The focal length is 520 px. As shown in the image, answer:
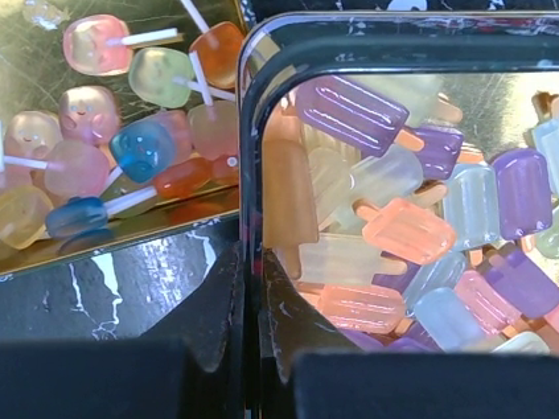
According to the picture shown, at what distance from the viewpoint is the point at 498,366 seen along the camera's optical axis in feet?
0.11

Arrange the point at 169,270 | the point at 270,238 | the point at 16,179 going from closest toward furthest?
the point at 270,238 < the point at 16,179 < the point at 169,270

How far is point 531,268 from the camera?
0.17 metres

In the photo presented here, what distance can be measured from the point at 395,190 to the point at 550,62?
5.7 cm

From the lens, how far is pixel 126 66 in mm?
188

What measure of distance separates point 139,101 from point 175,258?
0.217 feet

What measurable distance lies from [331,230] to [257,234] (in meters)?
0.04

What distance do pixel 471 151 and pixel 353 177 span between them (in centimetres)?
3.6

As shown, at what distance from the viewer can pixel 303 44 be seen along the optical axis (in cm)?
10.9

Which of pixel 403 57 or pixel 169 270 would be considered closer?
pixel 403 57

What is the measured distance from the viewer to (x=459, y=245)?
0.16 m

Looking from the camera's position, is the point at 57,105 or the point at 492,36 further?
the point at 57,105

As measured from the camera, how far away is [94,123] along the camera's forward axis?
0.621 ft

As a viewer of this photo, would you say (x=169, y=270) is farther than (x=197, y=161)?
Yes

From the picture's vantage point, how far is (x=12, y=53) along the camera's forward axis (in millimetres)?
191

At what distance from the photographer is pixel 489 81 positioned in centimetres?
14.2

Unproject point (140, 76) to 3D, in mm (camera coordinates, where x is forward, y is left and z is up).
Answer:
(187, 51, 49)

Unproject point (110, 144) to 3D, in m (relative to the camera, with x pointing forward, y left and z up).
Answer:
(0.186, 0.062, 0.024)

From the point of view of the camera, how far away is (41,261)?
0.18m

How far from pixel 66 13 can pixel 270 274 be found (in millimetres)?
138

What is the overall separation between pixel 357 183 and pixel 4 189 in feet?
0.41

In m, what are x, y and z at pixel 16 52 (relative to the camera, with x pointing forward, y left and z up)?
(0.191, 0.101, 0.060)

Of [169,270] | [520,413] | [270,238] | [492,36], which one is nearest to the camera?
[520,413]
